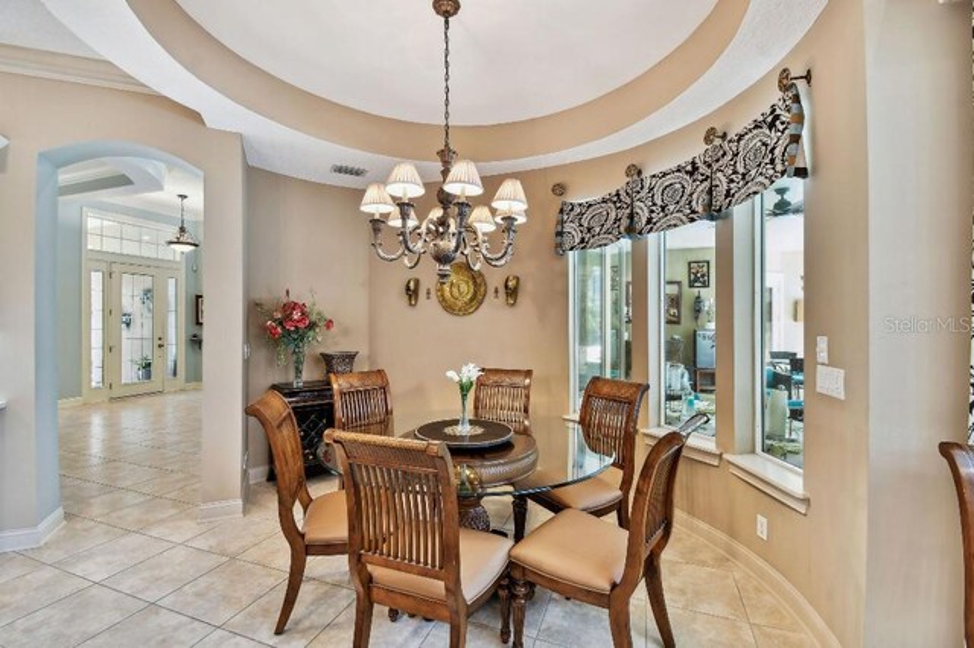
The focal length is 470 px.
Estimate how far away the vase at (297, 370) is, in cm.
409.0
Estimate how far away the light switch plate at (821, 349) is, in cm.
202.0
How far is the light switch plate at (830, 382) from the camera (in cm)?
194.2
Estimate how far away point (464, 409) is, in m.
2.543
